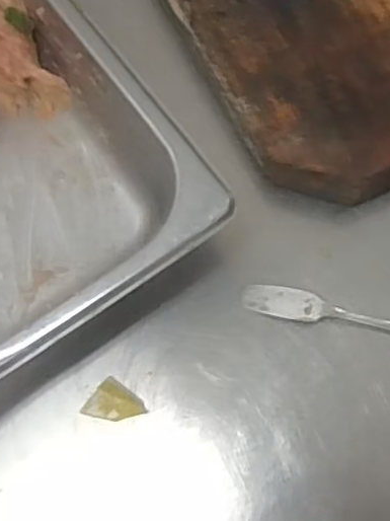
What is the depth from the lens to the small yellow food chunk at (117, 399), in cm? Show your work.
Edges: (102, 381), (144, 414)
Physical span parallel to the image plane ≈ 3.0 cm
Span in pixels = √((144 − 102)² + (414 − 381)²) = 53 px
Focal length ≈ 660 px
Depth = focal length × physical span / span in pixels = 660 × 3.0 / 53 = 37.4 cm
